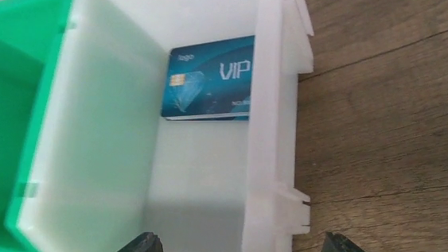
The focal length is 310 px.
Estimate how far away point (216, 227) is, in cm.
18.7
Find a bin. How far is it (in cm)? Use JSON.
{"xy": [119, 172], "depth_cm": 18.7}
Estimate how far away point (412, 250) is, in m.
0.149
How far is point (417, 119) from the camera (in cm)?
16.3
